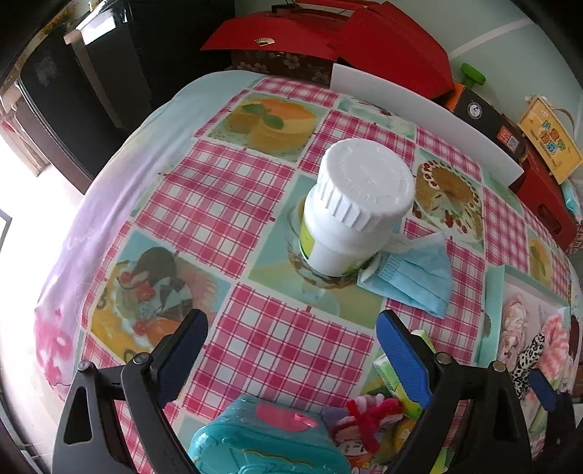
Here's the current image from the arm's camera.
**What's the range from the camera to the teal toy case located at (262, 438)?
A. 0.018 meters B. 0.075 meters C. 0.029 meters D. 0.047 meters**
B

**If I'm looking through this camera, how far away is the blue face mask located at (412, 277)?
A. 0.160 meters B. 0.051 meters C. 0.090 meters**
A

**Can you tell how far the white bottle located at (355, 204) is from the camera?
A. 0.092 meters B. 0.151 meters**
A

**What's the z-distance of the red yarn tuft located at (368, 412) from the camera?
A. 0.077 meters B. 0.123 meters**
B

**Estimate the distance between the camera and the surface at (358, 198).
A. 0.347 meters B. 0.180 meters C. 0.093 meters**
C

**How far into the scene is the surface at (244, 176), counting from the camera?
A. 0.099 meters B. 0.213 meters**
B

